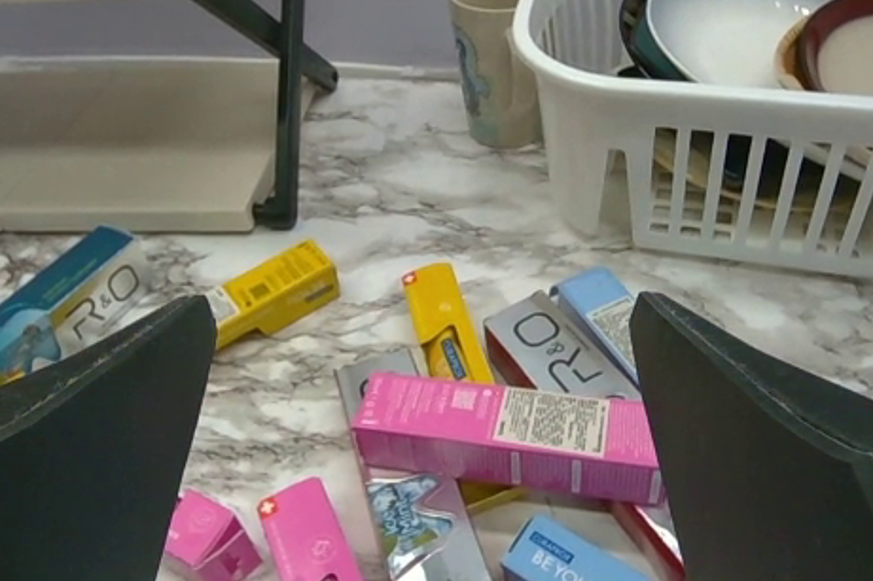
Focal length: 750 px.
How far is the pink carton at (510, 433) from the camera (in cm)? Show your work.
True size ~ 4.9 cm
Edges: (504, 484), (516, 388)
Size in the image = sqrt((516 - 504)**2 + (484 - 388)**2) = 97 px
Depth = focal length * true size / size in the image = 750 * 4.9 / 97 = 37.9 cm
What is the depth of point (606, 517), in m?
0.404
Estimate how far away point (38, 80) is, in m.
0.816
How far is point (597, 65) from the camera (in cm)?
67.2
